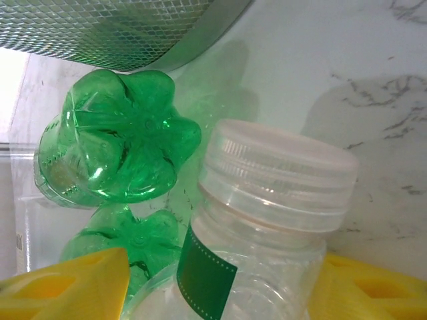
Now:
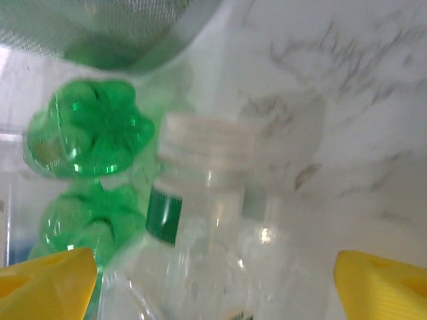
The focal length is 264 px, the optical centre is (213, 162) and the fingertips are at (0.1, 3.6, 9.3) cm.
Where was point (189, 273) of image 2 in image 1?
out of view
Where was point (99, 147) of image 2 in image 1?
[131, 163]
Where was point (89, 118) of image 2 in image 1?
[116, 123]
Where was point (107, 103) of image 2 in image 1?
[140, 101]
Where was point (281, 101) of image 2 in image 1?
[420, 81]
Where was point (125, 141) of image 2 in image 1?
[164, 153]
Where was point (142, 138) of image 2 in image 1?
[185, 148]
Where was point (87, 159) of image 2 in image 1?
[116, 180]
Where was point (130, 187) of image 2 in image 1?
[168, 213]
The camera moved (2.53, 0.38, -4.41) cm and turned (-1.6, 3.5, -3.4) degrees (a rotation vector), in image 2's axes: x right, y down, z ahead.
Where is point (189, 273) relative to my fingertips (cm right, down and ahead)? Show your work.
Same point in image 1: out of view, so can't triangulate
Estimated depth ≈ 10.0 cm
Right of the camera = (x − centre x) × depth ÷ focal length = (189 − 213) × 10.0 ÷ 264 = -0.9 cm
Down from the camera = (y − centre y) × depth ÷ focal length = (273 − 162) × 10.0 ÷ 264 = 4.2 cm
From the fingertips = (right, down, depth) − fingertips = (-0.9, 4.2, 10.0) − (0.1, 3.6, 9.3) = (-1.0, 0.6, 0.7) cm
Is that point where the fingertips would close? yes
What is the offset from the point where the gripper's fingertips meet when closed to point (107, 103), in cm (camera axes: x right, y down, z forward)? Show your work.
Same point in image 1: (140, 101)
Lens distortion: small
Corrected for the turn = (140, 101) rotated by (1.6, -3.5, 3.4) degrees = (126, 87)
Parallax in x = 126 − 107 = 19 px
Pixels from centre = 126 − 213 = -87 px
Depth = (focal length × move right − pixels from centre × move ahead) ÷ parallax = (264 × 2.53 − (-87) × (-4.41)) ÷ 19 = (667.92 − 383.67) ÷ 19 = 284.25 ÷ 19 = 15.0 cm
Right of the camera = (x − centre x) × depth ÷ focal length = (107 − 213) × 15.0 ÷ 264 = -6.0 cm
Down from the camera = (y − centre y) × depth ÷ focal length = (103 − 162) × 15.0 ÷ 264 = -3.4 cm
From the fingertips = (right, down, depth) − fingertips = (-6.0, -3.4, 15.0) − (0.1, 3.6, 9.3) = (-6.1, -7.0, 5.7) cm
Is that point where the fingertips would close? no
